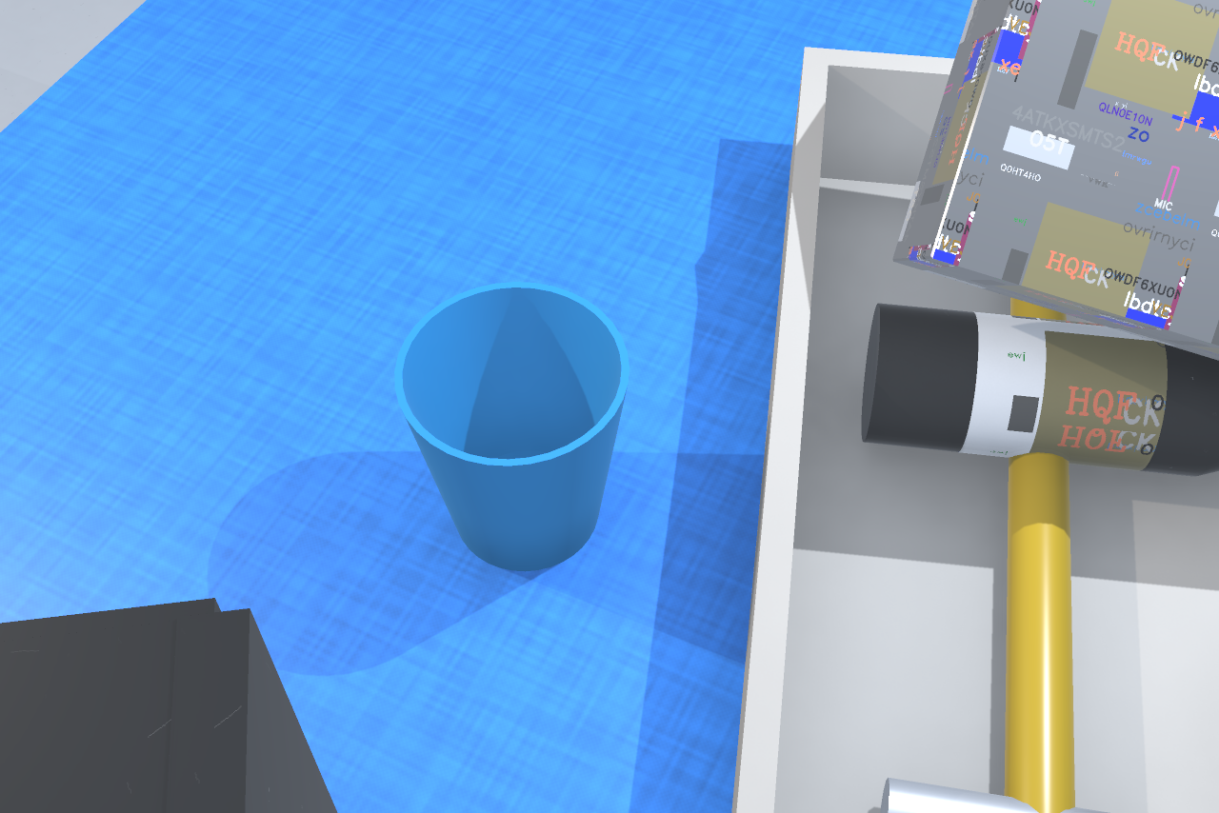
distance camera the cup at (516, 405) roughly 614 millimetres
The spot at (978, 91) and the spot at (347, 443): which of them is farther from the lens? the spot at (347, 443)
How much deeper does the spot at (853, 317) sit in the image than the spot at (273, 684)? roughly 387 millimetres
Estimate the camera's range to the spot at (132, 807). roughly 253 millimetres
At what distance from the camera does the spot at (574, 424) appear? roughly 611 millimetres
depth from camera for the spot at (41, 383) roughly 665 millimetres
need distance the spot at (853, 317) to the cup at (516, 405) roughly 172 millimetres
